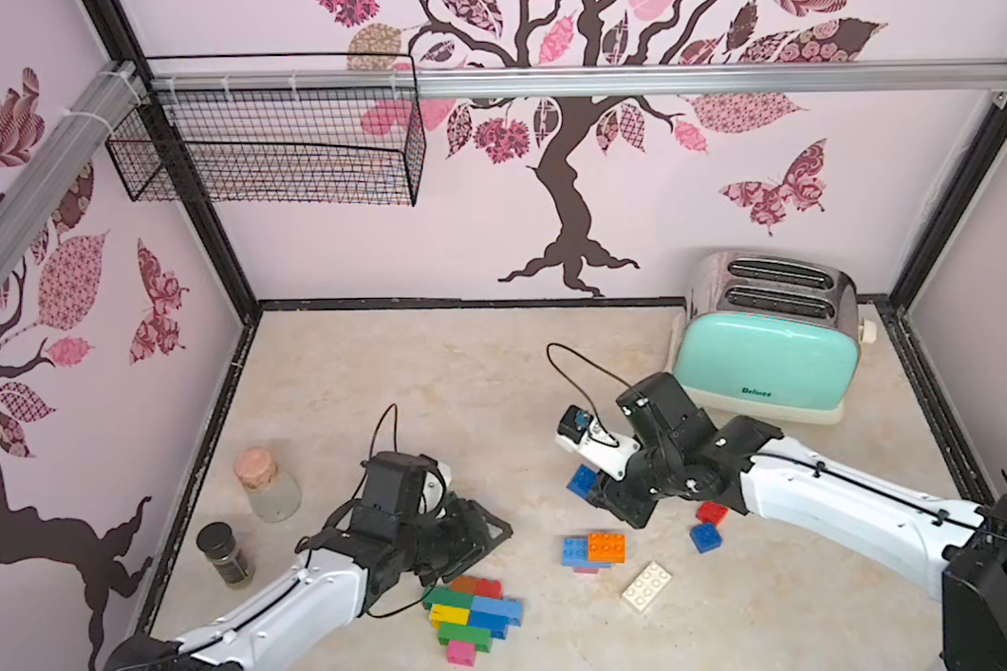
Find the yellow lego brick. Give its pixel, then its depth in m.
(438, 615), 0.853 m
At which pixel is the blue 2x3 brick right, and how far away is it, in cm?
(497, 625), 86.6 cm
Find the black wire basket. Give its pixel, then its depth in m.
(198, 131), 0.967 m
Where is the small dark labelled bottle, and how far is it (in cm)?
(215, 539), 83.8 cm
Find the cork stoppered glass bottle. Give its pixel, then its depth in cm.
(272, 492), 91.7 cm
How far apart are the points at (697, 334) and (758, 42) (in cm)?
40.5
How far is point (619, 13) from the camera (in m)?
0.90
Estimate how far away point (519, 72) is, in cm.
95.3
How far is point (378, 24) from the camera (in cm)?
90.3
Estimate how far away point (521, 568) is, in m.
0.92
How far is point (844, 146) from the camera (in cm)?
107.6
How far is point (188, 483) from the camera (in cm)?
106.0
